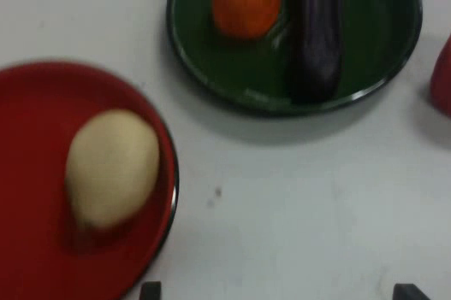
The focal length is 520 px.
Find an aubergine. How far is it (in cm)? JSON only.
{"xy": [317, 17], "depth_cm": 44.8}
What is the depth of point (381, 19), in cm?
48.3
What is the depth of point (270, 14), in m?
0.488
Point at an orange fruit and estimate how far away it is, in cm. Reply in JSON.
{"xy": [241, 19], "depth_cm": 48.1}
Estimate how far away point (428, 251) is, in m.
0.399
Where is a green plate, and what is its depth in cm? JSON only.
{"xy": [243, 72], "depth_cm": 48.2}
